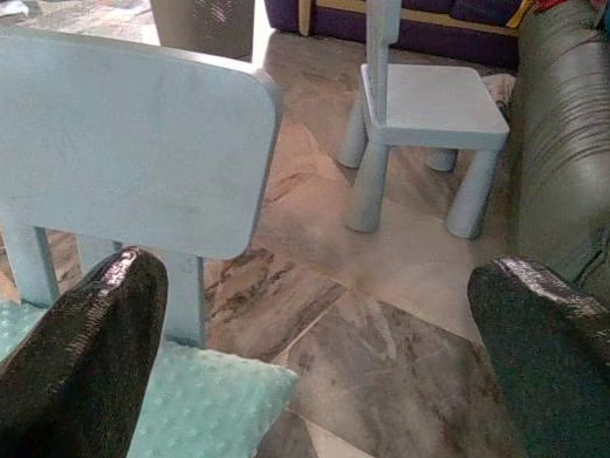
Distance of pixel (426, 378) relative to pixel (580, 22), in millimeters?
781 millimeters
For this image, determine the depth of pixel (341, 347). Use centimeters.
Roughly 92.5 centimeters.
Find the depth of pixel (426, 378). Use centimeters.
Looks like 89.4 centimeters.
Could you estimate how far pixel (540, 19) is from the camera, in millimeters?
Depth: 1148 millimeters.
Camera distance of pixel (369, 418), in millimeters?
That's 837 millimeters.
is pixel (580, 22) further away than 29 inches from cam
Yep
